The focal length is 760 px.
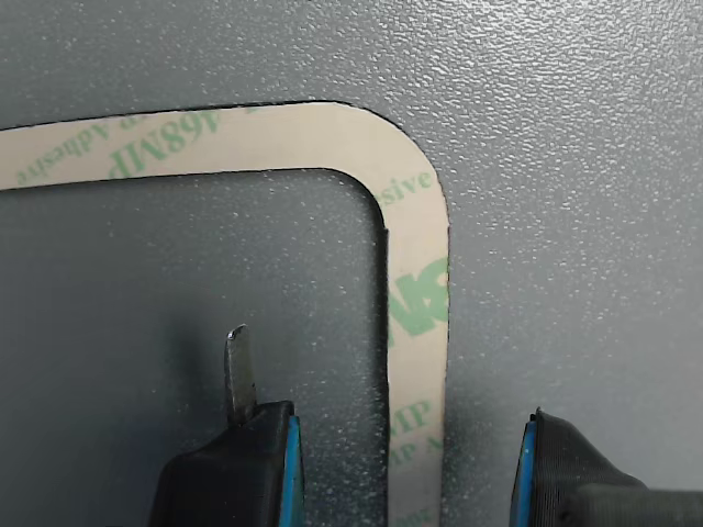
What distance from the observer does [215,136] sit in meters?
0.126

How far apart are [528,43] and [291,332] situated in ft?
0.226

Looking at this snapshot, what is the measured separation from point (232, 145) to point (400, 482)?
7.4 cm

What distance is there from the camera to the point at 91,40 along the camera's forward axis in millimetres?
121

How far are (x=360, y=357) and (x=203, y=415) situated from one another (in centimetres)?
3.4

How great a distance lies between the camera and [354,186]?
0.435 ft

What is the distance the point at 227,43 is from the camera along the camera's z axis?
0.404ft

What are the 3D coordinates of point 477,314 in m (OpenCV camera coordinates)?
(0.021, 0.006, 0.143)

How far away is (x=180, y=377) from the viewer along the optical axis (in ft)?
0.472

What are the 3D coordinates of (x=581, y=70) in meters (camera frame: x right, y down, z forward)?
(0.039, -0.038, 0.127)

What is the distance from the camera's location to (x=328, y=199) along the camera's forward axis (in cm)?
13.3

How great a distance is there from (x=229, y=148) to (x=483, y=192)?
0.046m

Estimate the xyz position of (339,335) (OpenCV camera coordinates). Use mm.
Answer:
(-5, 10, 143)

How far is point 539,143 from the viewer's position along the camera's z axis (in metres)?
0.132

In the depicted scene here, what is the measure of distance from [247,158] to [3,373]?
0.071 m

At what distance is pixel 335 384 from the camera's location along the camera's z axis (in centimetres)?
14.6

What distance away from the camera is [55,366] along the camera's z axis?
142 millimetres

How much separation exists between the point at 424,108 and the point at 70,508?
117mm
